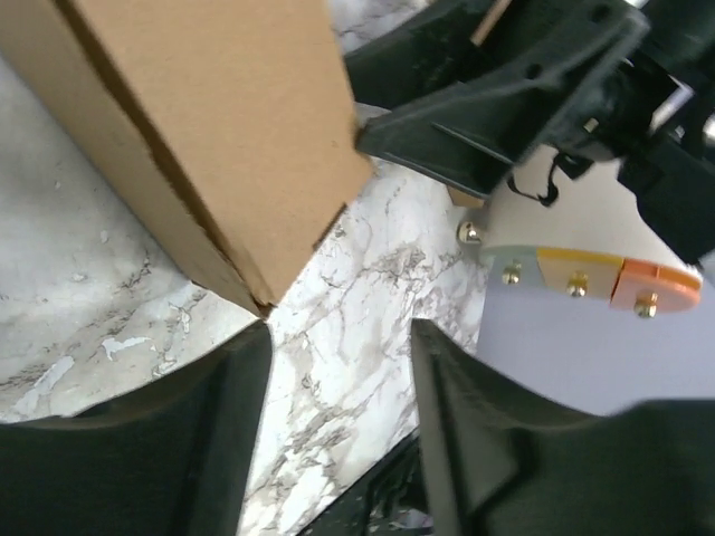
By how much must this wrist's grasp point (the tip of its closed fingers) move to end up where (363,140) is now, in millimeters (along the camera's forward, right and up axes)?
(45, 8, 78)

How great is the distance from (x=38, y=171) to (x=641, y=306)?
0.554 metres

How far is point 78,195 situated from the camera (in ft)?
0.495

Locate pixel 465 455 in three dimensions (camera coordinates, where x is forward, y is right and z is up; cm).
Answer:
(8.0, 1.9, -3.3)

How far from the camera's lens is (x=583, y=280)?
514 millimetres

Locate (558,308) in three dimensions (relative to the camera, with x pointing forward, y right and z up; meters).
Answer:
(0.708, 0.319, -0.057)

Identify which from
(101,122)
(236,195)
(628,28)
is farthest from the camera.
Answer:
(628,28)

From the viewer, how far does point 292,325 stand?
27.2cm

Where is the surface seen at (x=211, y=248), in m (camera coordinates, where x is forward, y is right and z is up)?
(0.147, -0.050, 0.009)

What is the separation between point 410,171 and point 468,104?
0.184 meters

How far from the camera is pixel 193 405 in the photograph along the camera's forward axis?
0.080 meters

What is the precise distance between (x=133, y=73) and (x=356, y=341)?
0.893 ft

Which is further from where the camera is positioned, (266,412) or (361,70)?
(266,412)

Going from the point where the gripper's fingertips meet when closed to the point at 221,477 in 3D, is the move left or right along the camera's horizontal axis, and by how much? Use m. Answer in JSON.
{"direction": "left", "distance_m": 0.024}

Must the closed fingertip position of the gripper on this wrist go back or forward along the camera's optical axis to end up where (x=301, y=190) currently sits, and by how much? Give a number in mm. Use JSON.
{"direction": "forward", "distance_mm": 21}

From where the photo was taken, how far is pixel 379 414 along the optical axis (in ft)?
1.379

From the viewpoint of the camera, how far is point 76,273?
0.508 feet

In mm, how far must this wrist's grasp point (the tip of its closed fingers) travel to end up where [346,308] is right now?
179

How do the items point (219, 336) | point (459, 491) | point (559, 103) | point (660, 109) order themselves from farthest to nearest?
point (660, 109), point (219, 336), point (559, 103), point (459, 491)

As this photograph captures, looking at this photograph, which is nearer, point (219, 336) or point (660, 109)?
point (219, 336)

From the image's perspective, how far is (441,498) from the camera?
102mm

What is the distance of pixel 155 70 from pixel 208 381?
0.260 ft

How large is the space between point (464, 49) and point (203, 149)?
17.6cm

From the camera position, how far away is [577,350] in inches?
27.54

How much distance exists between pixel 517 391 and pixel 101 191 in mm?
153

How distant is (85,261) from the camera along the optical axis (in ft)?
0.514

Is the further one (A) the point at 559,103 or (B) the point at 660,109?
(B) the point at 660,109
